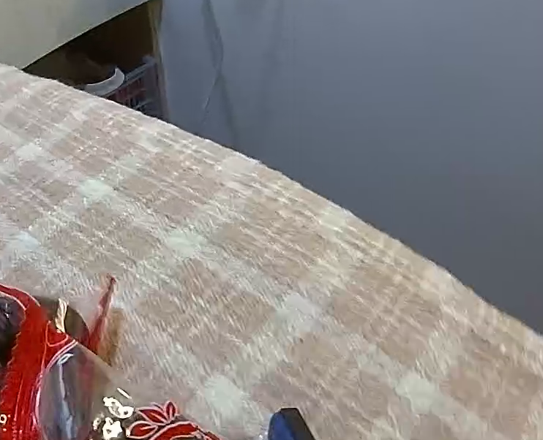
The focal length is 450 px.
Q1. What's the depth to point [264, 150]?
A1. 778 millimetres.

Q2. depth from camera for point [144, 416]
A2. 88 millimetres.

Q3. Give me the depth of point [138, 176].
A3. 185 millimetres.

Q4. Of point [242, 39] and point [323, 237], which has the smaller depth?
A4. Point [323, 237].

Q5. What's the depth of point [522, 312] in this frame?
A5. 622 millimetres.

